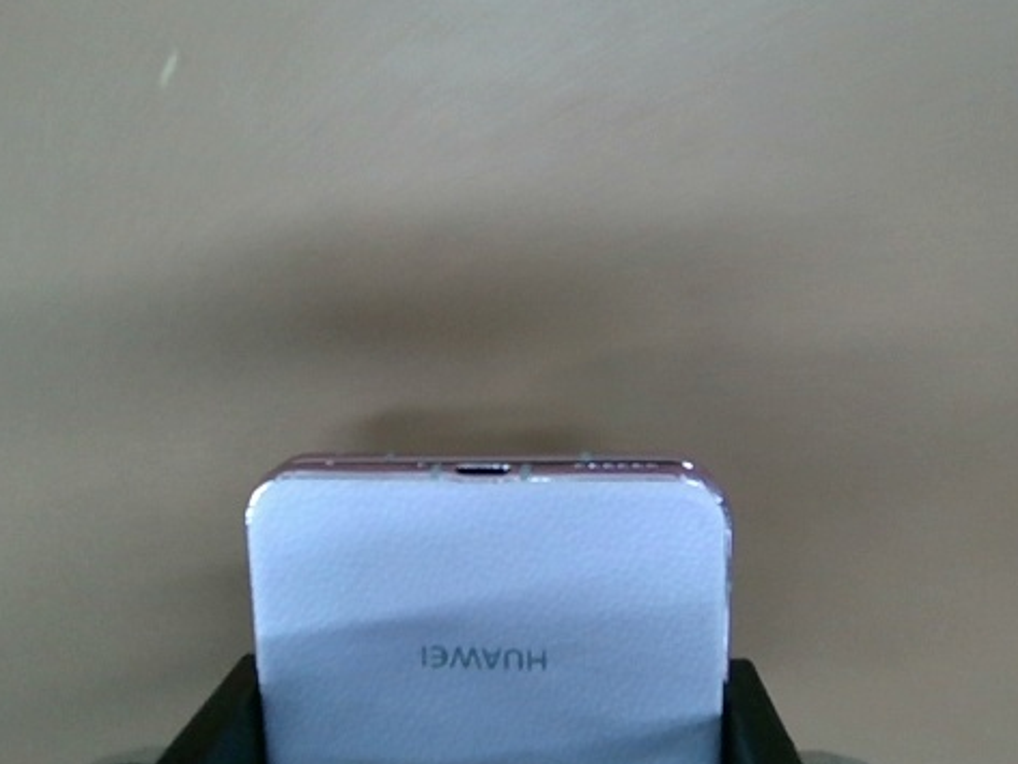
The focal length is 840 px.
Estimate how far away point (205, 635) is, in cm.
20.3
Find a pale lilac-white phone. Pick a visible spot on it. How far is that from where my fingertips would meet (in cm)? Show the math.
Where the fingertips would meet: at (496, 686), depth ≈ 16.4 cm
Pale lilac-white phone: at (491, 640), depth ≈ 12.5 cm
Forward = object depth − fingertip depth = 12.5 − 16.4 = -3.9 cm
Right of the fingertips ≈ 0.2 cm
Down from the fingertips ≈ -2.2 cm
Straight-line distance = √(forward² + right² + down²) = √((-3.9)² + 0.2² + (-2.2)²) = 4.5 cm
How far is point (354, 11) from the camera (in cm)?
17.2
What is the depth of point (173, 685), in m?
0.206
